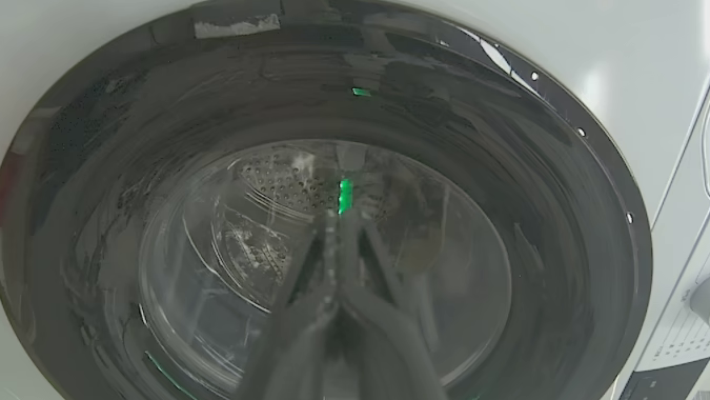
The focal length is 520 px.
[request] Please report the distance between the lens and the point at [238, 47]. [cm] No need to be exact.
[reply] approx. 28 cm
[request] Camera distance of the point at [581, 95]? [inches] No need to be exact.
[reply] approx. 12 in
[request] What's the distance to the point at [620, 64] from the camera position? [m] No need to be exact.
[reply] approx. 0.31 m
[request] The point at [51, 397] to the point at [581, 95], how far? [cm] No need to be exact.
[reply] approx. 59 cm
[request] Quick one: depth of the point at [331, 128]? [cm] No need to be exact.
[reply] approx. 32 cm
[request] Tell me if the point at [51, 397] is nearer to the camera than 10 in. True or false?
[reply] false
